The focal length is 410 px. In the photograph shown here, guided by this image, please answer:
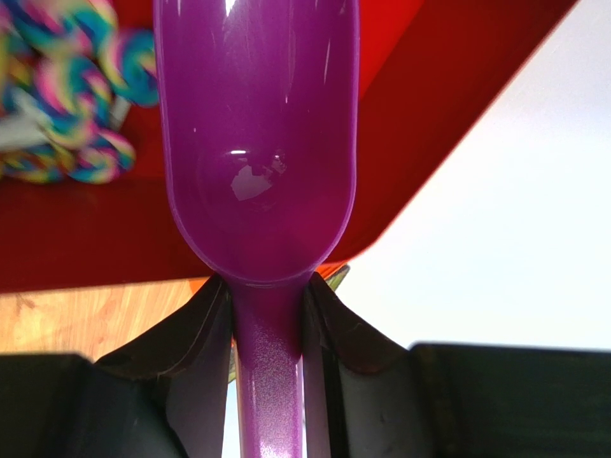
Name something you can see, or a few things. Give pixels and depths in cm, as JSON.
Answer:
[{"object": "purple scoop", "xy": [259, 143], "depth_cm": 12.0}]

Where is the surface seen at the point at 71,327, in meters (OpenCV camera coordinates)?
(-0.171, 0.072, 0.284)

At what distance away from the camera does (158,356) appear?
0.226 ft

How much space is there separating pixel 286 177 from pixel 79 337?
267 mm

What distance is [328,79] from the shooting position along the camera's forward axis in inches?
4.64

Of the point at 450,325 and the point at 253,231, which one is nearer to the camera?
the point at 253,231

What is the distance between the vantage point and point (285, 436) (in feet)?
0.411

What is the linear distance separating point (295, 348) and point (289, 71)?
0.264 feet

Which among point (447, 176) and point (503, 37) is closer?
point (503, 37)

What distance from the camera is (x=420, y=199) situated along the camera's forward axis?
0.601 meters

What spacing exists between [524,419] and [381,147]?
0.194m

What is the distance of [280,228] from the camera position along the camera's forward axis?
0.119 metres

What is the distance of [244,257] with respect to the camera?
0.371 ft

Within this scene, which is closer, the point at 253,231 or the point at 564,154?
the point at 253,231

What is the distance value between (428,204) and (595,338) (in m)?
0.248

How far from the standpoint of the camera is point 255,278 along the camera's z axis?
4.37 inches

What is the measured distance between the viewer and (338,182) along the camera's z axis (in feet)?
0.395

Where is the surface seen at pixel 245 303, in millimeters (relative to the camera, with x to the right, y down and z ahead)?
(-17, 21, 116)
